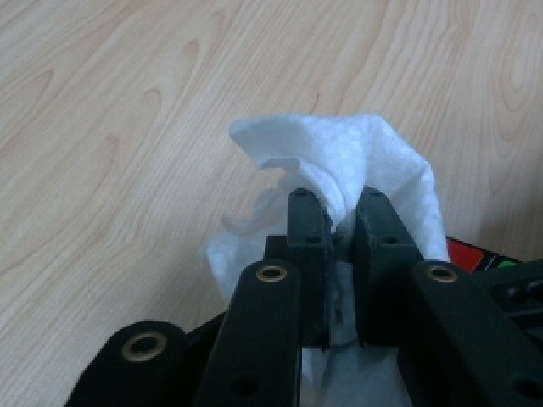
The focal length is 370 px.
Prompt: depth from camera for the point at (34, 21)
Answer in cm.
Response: About 25.4 cm

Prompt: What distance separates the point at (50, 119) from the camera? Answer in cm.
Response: About 22.2 cm

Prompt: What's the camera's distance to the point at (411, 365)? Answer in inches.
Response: About 2.7 in

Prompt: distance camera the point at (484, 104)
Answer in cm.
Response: About 25.0 cm

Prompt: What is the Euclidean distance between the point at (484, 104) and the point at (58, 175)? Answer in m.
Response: About 0.276 m

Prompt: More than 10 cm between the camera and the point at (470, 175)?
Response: Yes

